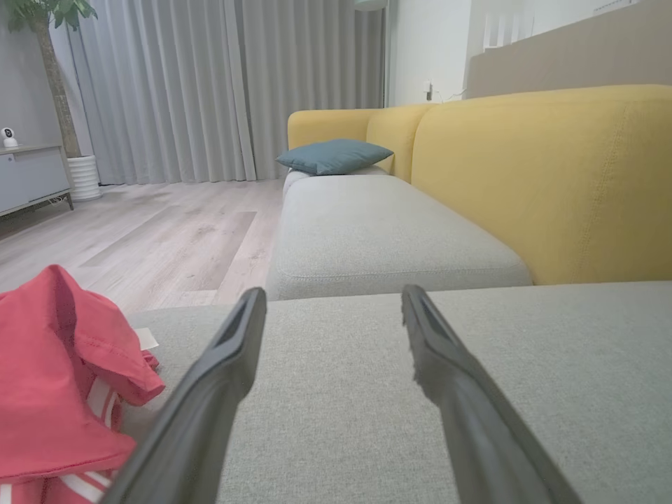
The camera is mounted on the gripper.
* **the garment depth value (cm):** 21
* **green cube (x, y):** not in frame
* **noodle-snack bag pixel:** not visible
